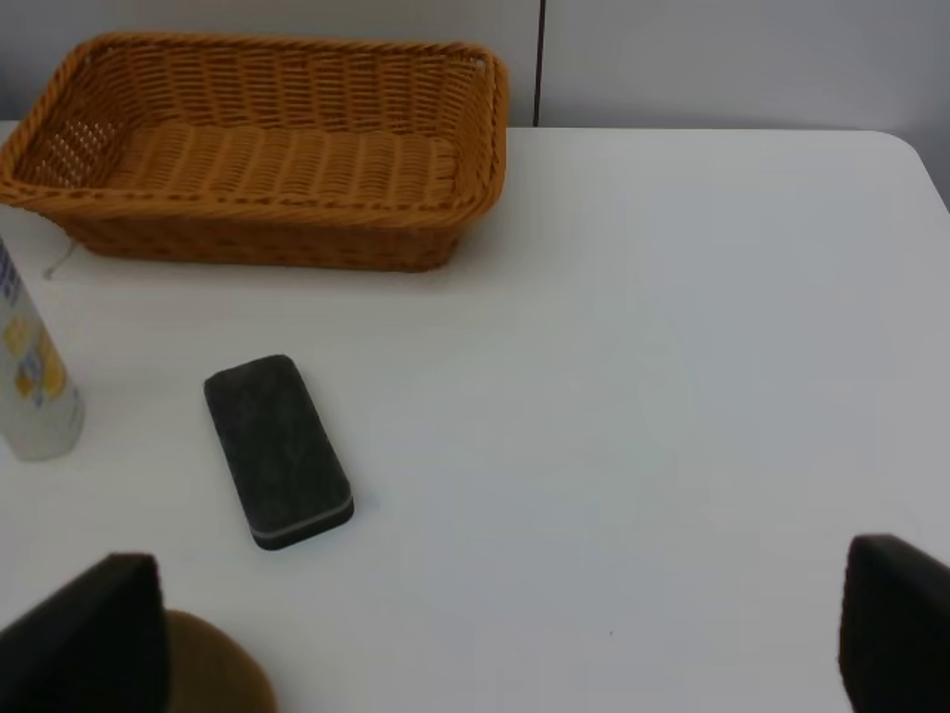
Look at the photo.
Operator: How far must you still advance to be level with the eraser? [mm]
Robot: 297 millimeters.
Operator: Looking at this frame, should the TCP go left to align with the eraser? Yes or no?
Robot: Yes.
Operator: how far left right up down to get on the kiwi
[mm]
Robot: 107 millimeters to the left / 175 millimeters down.
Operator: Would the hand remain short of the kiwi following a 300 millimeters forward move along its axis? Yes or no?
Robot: No.
